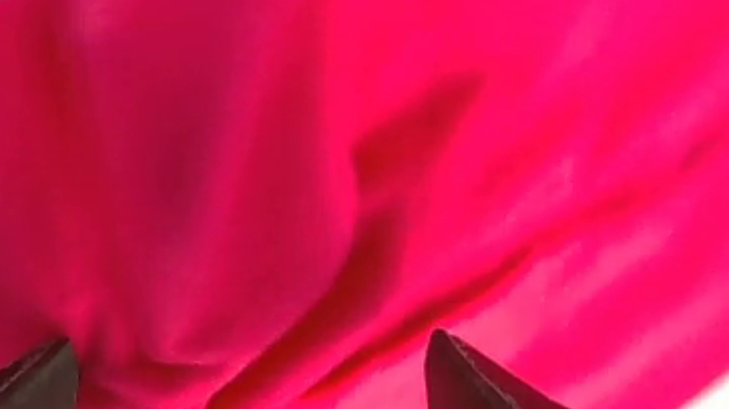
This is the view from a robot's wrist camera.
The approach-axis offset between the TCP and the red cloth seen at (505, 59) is 43 millimeters.
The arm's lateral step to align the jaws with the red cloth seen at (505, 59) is 49 millimeters to the right.
